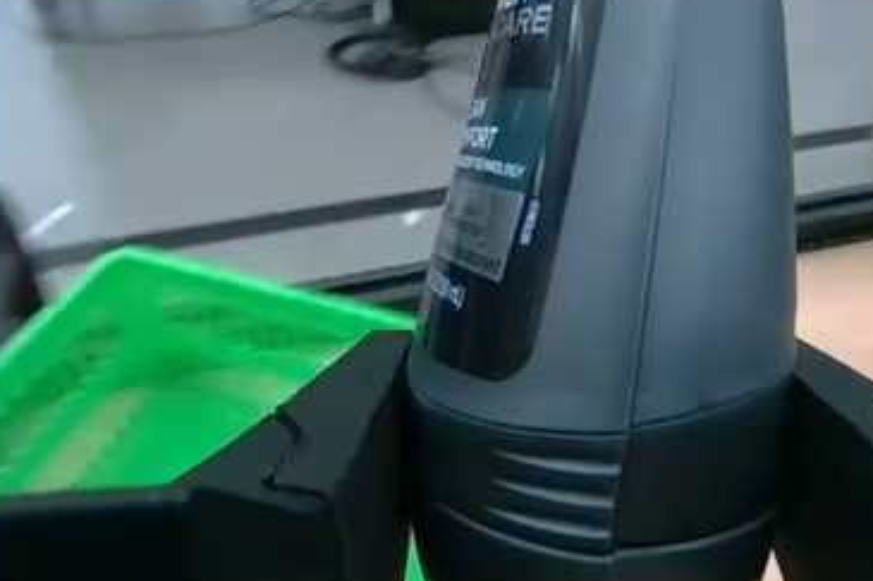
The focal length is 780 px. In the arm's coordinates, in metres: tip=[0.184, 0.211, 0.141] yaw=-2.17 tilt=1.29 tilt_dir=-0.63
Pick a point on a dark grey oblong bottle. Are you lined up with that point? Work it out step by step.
Dark grey oblong bottle: at (608, 135)
Spot straight below the gripper: (585, 349)
Error right in the picture: about -0.004 m
Error up in the picture: about -0.011 m, ignoring height (the point only appears above the landing spot because of the viewpoint)
Picture right, in the arm's axes = (cos(yaw), sin(yaw)) = (cos(-2.17), sin(-2.17)) = (-0.564, -0.826)
Picture up, in the arm's axes = (-sin(yaw), cos(yaw)) = (0.826, -0.564)
Move = error right * picture right + error up * picture up = -0.004 * (-0.564, -0.826) + (-0.011) * (0.826, -0.564) = (-0.007, 0.010) m
New position = tip + move = (0.184, 0.211) + (-0.007, 0.010) = (0.177, 0.221) m
Length of the move = sqrt((-0.007)^2 + 0.010^2) = 0.012 m
Lined up (within 0.02 m)? 0.012 < 0.02, so yes
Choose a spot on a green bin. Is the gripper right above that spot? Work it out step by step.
Green bin: at (104, 383)
Spot straight below the gripper: (585, 349)
Error right in the picture: about -0.138 m
Error up in the picture: about 0.099 m, ignoring height (the point only appears below the landing spot because of the viewpoint)
Picture right, in the arm's axes = (cos(yaw), sin(yaw)) = (cos(-2.17), sin(-2.17)) = (-0.564, -0.826)
Picture up, in the arm's axes = (-sin(yaw), cos(yaw)) = (0.826, -0.564)
Move = error right * picture right + error up * picture up = -0.138 * (-0.564, -0.826) + 0.099 * (0.826, -0.564) = (0.160, 0.058) m
New position = tip + move = (0.184, 0.211) + (0.160, 0.058) = (0.344, 0.269) m
Length of the move = sqrt(0.160^2 + 0.058^2) = 0.170 m
Lined up (within 0.02 m)? 0.170 >= 0.02, so no
